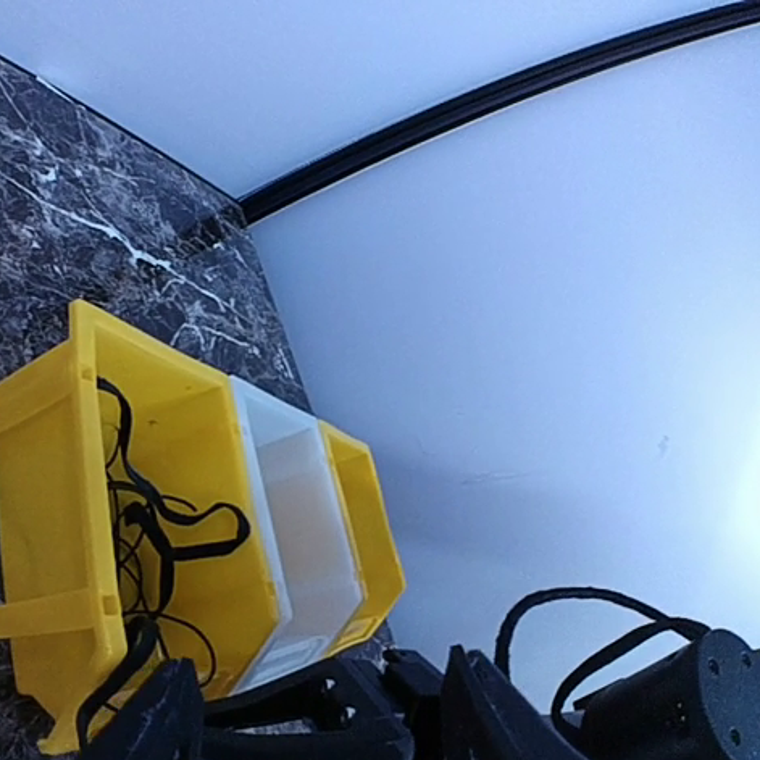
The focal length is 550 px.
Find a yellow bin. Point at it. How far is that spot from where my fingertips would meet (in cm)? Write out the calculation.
Where the fingertips would meet: at (323, 682), depth: about 9.2 cm
Yellow bin: at (376, 557), depth: about 48.0 cm
Ahead = object depth - fingertip depth = 48.0 - 9.2 = 38.8 cm
Right of the fingertips: about 5.7 cm
Down from the fingertips: about 9.7 cm
Distance = sqrt(ahead^2 + right^2 + down^2) = sqrt(38.8^2 + 5.7^2 + 9.7^2) = 40.4 cm
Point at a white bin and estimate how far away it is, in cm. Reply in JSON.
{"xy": [289, 471], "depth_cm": 40.0}
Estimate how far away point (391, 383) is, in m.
0.708
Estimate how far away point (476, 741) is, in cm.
6.5
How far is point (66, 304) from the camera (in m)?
0.321
